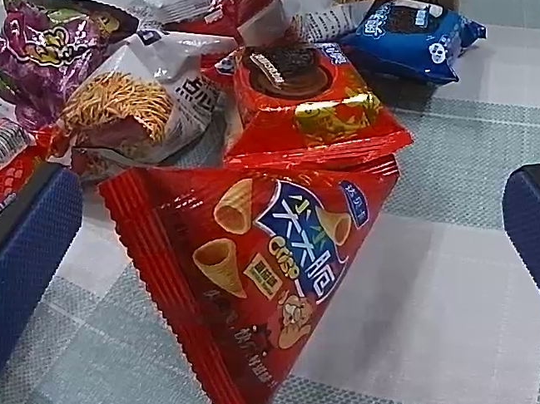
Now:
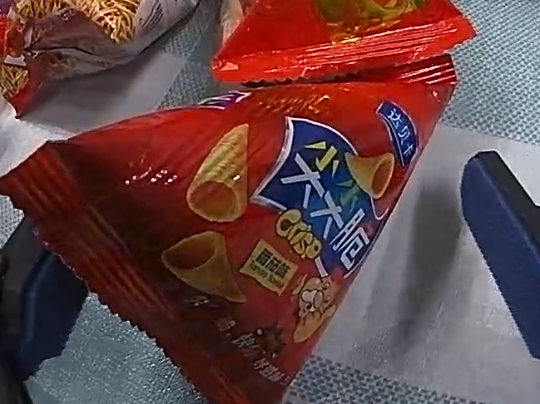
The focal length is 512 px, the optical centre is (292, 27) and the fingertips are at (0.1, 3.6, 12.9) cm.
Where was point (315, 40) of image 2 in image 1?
[296, 146]
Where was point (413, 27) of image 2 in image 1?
[366, 138]
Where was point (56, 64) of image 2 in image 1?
[92, 165]
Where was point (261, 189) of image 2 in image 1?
[260, 218]
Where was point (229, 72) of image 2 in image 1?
[234, 164]
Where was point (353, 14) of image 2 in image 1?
[323, 128]
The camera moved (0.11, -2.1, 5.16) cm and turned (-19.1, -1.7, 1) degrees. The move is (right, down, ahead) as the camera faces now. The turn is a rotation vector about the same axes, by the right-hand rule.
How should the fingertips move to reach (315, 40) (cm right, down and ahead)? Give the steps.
In image 1: (296, 146)
Lens distortion: small
With the camera's turn undone = (296, 146) rotated by (19.1, 1.7, -1) degrees = (312, -27)
Disparity in y = -27 - 40 = -67 px
Pixels from centre = -27 - 27 = -54 px
Depth = (focal length * move down - pixels from centre * move ahead) / disparity = (512 * (-2.1) - (-54) * 5.16) / (-67) = (-1075.2 - (-278.64)) / (-67) = -796.56 / (-67) = 11.9 cm
Right of the camera = (x - centre x) * depth / focal length = (315 - 292) * 11.9 / 512 = 0.5 cm
Down from the camera = (y - centre y) * depth / focal length = (40 - 27) * 11.9 / 512 = 0.3 cm
From the fingertips = (right, down, depth) - fingertips = (0.5, 0.3, 11.9) - (0.1, 3.6, 12.9) = (0.4, -3.3, -1.0) cm
If I closed now, would that point be between the fingertips? no
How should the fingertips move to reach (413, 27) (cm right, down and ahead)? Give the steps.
In image 1: (366, 138)
Lens distortion: small
With the camera's turn undone = (366, 138) rotated by (19.1, 1.7, -1) degrees = (381, -36)
Disparity in y = -36 - 27 = -63 px
Pixels from centre = -36 - 27 = -63 px
Depth = (focal length * move down - pixels from centre * move ahead) / disparity = (512 * (-2.1) - (-63) * 5.16) / (-63) = (-1075.2 - (-325.08)) / (-63) = -750.12 / (-63) = 11.9 cm
Right of the camera = (x - centre x) * depth / focal length = (413 - 292) * 11.9 / 512 = 2.8 cm
Down from the camera = (y - centre y) * depth / focal length = (27 - 27) * 11.9 / 512 = 0.0 cm
From the fingertips = (right, down, depth) - fingertips = (2.8, 0.0, 11.9) - (0.1, 3.6, 12.9) = (2.7, -3.6, -1.0) cm
If I closed now, would that point be between the fingertips? no
